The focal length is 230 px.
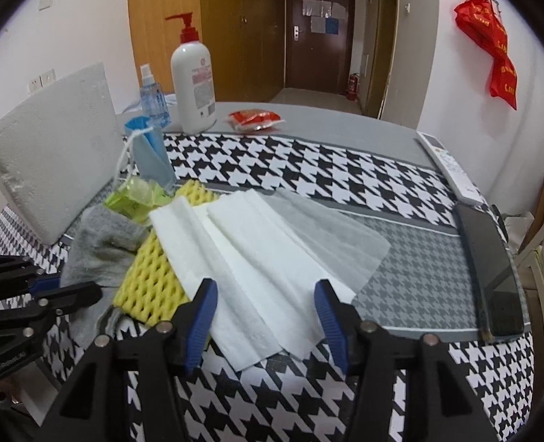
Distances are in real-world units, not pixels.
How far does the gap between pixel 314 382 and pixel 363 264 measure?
0.310ft

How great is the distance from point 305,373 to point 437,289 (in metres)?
0.126

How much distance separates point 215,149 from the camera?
10.98 inches

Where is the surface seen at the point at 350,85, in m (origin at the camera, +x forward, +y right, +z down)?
(2.867, 1.230, -2.114)

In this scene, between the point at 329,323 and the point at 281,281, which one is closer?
the point at 329,323

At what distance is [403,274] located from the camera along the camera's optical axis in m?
0.153

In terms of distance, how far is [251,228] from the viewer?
0.510 ft

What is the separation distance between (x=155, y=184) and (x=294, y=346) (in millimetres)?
166

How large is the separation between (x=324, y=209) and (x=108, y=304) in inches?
7.75

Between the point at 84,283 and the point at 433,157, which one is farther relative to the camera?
the point at 433,157

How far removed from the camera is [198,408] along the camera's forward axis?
3.53 inches

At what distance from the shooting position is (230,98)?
1584 mm

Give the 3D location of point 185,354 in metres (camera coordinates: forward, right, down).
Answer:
(0.064, -0.030, 0.047)

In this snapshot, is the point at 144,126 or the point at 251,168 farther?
the point at 251,168

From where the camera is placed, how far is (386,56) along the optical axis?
1711 mm

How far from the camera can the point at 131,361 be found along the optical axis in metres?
0.057

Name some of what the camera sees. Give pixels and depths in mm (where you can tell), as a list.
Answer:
- remote (448, 165): 245 mm
- phone (491, 269)
- red packet (254, 118): 296 mm
- white tissue (251, 269): 139 mm

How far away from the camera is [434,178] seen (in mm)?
250
